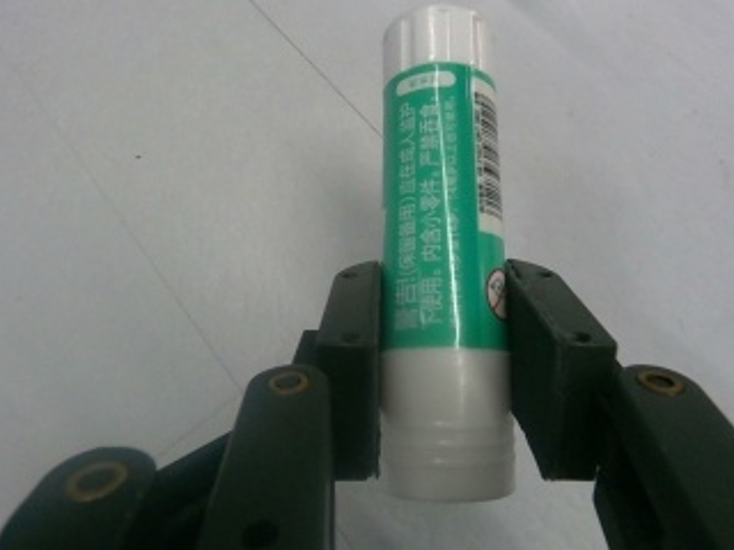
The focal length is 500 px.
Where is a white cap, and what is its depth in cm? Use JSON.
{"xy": [441, 33], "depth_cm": 9.4}
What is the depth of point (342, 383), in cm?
7.4
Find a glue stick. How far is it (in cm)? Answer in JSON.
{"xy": [448, 425], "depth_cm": 8.0}
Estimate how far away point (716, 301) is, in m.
0.17
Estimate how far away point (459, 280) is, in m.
0.09
